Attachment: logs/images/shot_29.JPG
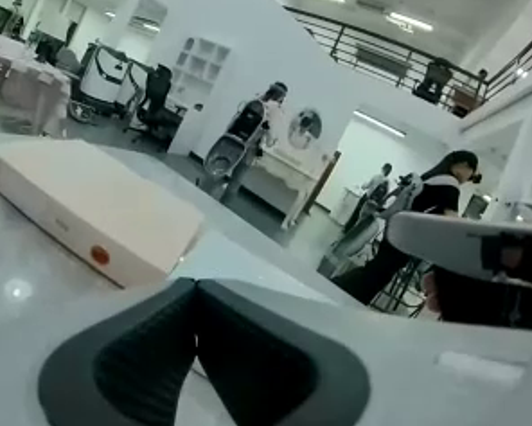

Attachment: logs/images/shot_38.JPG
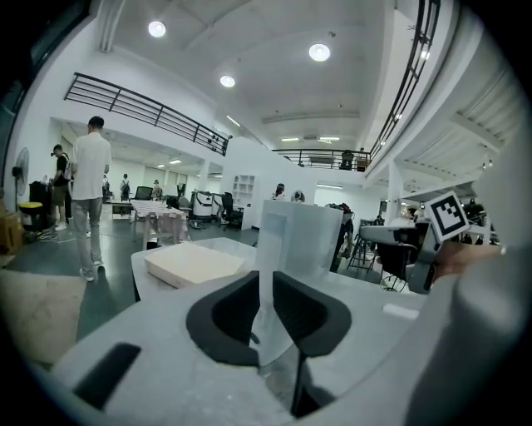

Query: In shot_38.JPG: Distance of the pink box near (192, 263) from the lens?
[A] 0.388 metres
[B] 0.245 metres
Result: [A]
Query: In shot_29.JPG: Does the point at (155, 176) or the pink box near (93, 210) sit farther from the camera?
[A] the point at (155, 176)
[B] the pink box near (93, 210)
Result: [A]
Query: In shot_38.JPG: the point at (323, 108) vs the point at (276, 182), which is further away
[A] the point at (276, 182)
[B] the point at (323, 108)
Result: [B]
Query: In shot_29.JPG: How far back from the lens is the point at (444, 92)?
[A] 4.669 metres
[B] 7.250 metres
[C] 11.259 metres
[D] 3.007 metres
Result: [A]
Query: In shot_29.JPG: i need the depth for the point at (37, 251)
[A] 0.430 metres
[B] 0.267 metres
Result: [B]
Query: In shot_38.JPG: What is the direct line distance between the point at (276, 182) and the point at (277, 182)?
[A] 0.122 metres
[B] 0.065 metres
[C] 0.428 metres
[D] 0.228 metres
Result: [B]
